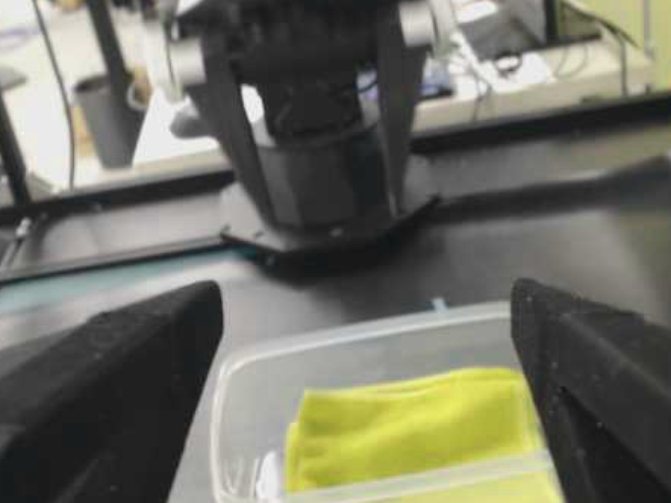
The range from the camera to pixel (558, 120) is 953 millimetres.
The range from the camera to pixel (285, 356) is 599 millimetres.
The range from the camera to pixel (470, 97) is 1196 millimetres.
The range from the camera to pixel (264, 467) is 587 millimetres.
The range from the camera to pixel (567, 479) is 129 millimetres.
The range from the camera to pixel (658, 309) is 667 millimetres.
